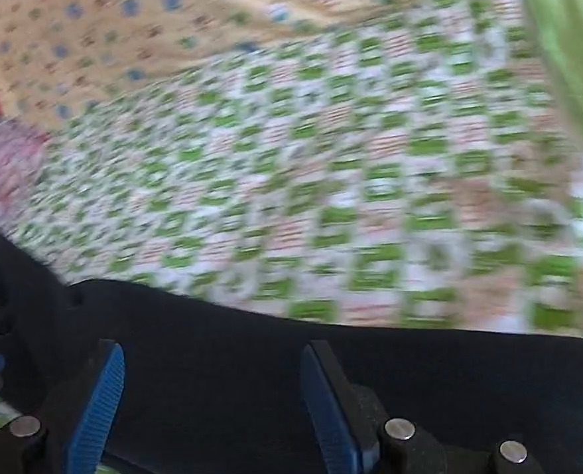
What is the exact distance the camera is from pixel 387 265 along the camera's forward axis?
0.287 m

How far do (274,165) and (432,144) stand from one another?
0.191 meters

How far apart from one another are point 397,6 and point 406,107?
197mm

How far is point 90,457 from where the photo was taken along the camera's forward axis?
72 mm

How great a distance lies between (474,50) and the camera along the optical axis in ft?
1.358

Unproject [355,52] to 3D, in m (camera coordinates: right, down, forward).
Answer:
(0.093, -0.242, 0.503)

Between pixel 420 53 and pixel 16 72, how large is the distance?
773 millimetres

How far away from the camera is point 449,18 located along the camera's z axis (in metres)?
0.433

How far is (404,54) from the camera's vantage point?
0.466 m

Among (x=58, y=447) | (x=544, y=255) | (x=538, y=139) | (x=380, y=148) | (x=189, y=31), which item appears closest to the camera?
(x=58, y=447)

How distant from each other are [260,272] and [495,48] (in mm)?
372

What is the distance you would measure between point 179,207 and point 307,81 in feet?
0.783

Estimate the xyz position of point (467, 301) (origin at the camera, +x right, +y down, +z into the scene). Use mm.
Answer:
(109, 37, 231)

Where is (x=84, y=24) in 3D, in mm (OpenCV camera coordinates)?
(-351, -387, 591)

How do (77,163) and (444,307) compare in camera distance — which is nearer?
(444,307)

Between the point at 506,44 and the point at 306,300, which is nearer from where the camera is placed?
the point at 306,300

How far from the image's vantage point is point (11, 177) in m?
0.679

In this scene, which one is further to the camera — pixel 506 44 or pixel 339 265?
pixel 506 44

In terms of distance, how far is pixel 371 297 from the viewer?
0.273 metres

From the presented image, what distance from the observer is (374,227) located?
0.320 metres

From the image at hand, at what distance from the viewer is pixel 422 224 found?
0.980ft

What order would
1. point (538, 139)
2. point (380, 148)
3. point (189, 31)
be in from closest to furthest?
point (538, 139) → point (380, 148) → point (189, 31)

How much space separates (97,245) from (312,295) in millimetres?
317
